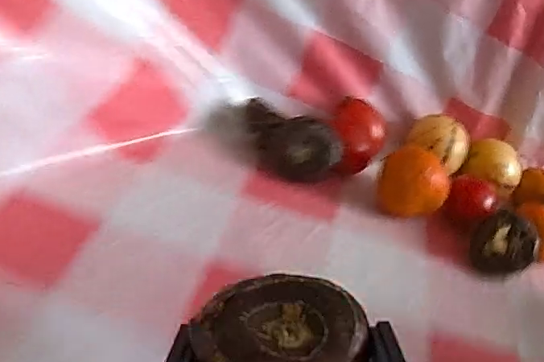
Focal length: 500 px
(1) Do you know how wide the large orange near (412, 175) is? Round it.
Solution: 4 cm
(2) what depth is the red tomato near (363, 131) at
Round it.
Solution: 31 cm
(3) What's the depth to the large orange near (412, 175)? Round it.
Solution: 28 cm
